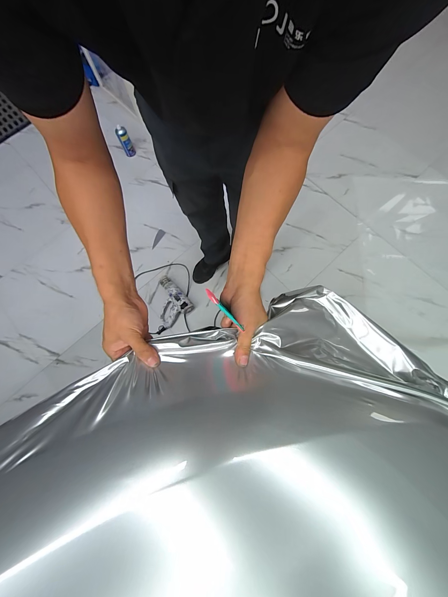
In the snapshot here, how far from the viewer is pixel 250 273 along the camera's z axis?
38.3 centimetres

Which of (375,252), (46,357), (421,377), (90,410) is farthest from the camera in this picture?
(375,252)

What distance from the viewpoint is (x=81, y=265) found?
1388mm

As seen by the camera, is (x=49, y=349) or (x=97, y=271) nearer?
(x=97, y=271)

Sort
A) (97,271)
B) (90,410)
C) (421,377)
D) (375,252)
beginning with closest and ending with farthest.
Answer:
(97,271) < (421,377) < (90,410) < (375,252)

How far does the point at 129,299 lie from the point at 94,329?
40.54 inches

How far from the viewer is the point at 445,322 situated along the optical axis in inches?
48.61

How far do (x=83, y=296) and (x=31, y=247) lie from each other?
0.50 meters

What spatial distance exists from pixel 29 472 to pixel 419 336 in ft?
5.14

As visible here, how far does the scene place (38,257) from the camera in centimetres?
140.4

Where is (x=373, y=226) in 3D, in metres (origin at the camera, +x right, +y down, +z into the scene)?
(0.867, -0.415, 1.382)

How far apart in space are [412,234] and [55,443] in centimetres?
187.6

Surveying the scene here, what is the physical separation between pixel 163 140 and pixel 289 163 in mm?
364

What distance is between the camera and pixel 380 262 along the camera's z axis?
132.3cm

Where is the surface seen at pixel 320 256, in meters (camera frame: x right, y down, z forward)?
(0.544, -0.236, 1.351)

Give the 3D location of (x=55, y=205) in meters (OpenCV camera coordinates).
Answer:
(-1.058, -0.582, 1.502)

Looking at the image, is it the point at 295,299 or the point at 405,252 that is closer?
the point at 295,299

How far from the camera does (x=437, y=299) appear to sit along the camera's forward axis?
4.185 ft

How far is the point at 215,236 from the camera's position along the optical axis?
1069mm

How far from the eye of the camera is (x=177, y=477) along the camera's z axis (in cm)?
54.8

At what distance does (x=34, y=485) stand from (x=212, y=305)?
935 mm

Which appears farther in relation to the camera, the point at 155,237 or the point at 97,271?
the point at 155,237

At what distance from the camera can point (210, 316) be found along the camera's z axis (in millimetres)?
1248
